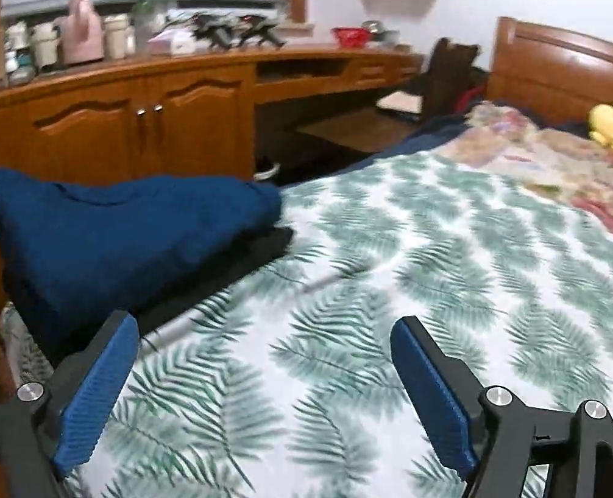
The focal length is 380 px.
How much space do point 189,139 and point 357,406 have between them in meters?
0.955

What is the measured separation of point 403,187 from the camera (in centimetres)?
80.2

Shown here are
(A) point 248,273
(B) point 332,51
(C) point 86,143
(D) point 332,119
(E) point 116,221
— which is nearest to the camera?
(E) point 116,221

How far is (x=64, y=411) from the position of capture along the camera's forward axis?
0.066m

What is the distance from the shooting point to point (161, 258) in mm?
358

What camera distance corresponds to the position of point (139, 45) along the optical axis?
1.039m

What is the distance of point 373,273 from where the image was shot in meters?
0.514

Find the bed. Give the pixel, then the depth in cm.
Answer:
(396, 250), 56.4 cm

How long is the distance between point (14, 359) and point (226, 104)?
0.960 m

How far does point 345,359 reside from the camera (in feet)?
1.318

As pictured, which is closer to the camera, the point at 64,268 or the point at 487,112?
the point at 64,268

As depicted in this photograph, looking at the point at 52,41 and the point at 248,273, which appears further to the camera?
the point at 52,41

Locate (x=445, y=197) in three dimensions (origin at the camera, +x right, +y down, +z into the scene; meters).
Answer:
(0.299, -0.105, 0.764)

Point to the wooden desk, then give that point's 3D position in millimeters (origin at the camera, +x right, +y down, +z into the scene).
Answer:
[128,122], at (-476, -340, 890)

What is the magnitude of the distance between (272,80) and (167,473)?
1254 mm

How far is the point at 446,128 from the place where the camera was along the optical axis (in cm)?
124.9

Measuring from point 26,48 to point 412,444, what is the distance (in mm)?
1313

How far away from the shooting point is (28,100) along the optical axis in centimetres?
65.6

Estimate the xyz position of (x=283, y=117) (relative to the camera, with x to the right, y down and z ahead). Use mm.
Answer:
(-89, -526, 1444)
